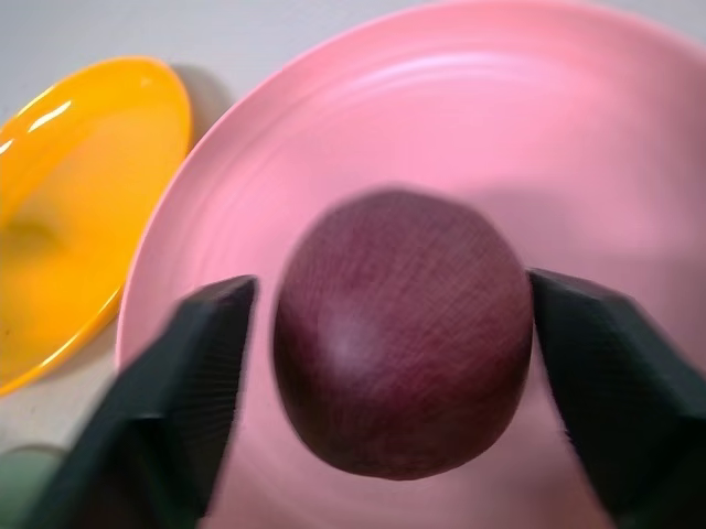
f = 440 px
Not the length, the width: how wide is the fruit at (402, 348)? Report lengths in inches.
roughly 1.9 inches
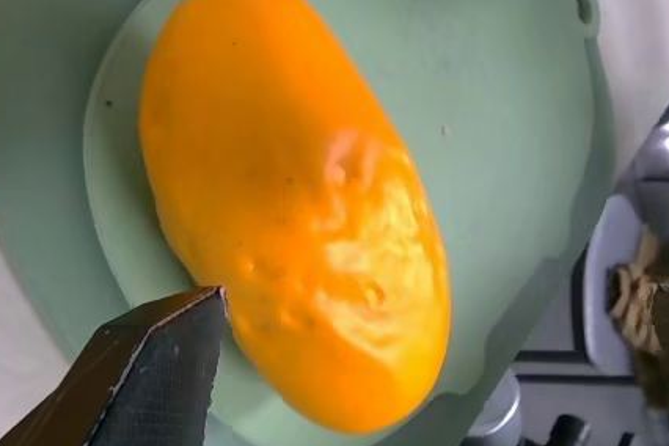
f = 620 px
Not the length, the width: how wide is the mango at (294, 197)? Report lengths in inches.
roughly 2.2 inches
